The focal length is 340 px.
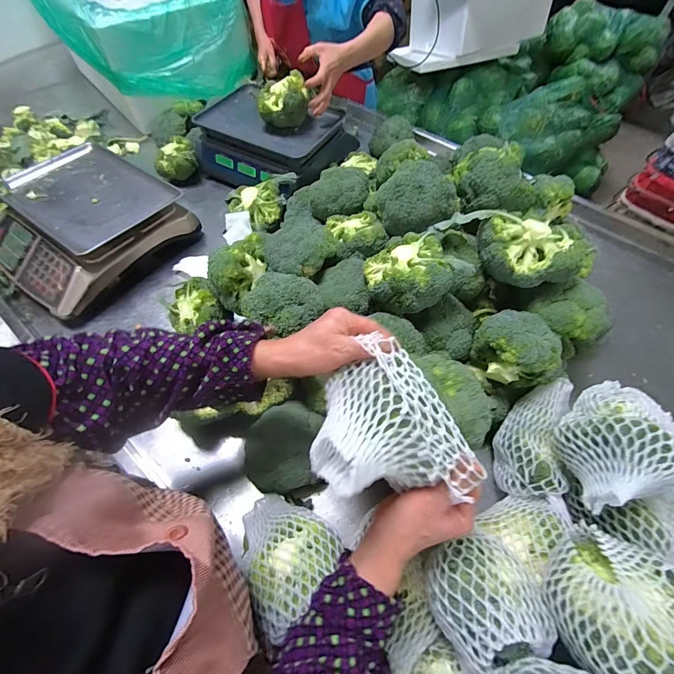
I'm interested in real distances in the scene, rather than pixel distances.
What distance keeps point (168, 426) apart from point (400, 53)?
206.7cm

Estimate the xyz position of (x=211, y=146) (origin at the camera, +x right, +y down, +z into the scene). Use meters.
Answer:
(-0.317, -0.482, 0.854)

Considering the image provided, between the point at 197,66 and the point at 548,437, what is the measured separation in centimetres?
122.9

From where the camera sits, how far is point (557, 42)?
5.936 ft

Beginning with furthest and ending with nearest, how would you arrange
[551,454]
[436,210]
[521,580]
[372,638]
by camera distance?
[436,210], [551,454], [521,580], [372,638]

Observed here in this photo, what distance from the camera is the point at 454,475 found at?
300 mm

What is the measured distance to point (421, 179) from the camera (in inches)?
20.66

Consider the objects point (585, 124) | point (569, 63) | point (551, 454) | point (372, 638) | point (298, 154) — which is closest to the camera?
point (372, 638)

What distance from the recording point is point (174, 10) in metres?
0.870

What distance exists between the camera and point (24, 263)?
2.199ft

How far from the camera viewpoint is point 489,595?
0.328 metres

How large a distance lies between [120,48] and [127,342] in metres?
0.958

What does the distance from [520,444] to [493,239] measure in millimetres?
293

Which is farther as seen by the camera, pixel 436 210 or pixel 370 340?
pixel 436 210

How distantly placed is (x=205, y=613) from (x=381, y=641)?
15.0 centimetres

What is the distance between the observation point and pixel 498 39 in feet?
5.115

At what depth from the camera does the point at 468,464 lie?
0.291 meters

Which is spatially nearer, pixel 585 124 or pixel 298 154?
pixel 298 154

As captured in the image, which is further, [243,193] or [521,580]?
[243,193]

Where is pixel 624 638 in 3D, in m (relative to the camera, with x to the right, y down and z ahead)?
(0.244, 0.256, 0.286)

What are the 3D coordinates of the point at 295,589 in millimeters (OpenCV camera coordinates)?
(-46, 279, 372)

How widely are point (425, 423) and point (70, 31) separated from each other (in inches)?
49.25

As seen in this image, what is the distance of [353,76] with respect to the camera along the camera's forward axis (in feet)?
3.766
